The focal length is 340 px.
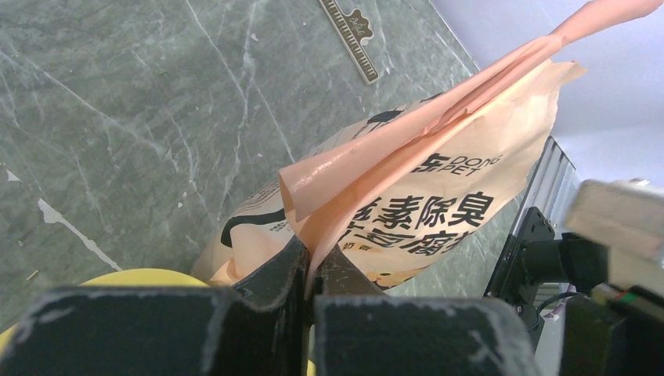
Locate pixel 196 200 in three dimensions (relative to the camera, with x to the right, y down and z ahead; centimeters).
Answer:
(-12.5, 0.9, 31.2)

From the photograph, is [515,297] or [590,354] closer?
[590,354]

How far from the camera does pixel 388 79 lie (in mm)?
479

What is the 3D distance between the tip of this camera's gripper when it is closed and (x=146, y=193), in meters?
0.211

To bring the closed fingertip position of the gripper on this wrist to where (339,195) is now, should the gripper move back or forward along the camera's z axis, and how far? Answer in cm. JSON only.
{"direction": "back", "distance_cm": 4.6}

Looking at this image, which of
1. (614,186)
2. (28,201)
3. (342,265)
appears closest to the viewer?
(342,265)

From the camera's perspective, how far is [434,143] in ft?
0.338

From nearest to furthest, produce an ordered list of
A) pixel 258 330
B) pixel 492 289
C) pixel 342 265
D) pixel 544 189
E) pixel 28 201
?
pixel 258 330, pixel 342 265, pixel 28 201, pixel 492 289, pixel 544 189

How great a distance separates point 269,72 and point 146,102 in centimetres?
13.5

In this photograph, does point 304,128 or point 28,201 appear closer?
point 28,201

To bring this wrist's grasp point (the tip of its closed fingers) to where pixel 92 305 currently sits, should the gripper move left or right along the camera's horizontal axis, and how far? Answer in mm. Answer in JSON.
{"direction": "left", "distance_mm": 17}

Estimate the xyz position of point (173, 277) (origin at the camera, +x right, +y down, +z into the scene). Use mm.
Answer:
(-102, 56, 217)

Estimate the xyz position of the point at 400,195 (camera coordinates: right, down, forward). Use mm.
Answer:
(28, 2, 135)

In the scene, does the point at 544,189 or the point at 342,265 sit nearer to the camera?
the point at 342,265

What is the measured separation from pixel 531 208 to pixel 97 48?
0.636m

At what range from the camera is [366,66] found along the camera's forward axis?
17.83 inches

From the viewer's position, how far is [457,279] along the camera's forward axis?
454mm

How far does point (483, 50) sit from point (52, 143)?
67.0 cm

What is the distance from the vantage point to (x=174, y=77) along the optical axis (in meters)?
0.327

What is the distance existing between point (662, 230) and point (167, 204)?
12.48 inches

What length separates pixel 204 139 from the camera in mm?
328

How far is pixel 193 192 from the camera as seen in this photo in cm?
31.2

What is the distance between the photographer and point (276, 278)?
86mm

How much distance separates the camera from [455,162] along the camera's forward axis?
0.425 ft

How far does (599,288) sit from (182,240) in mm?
295

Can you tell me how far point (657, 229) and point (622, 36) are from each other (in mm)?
569

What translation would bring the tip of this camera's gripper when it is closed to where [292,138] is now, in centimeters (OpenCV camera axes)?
(-3.7, -7.5, 22.8)
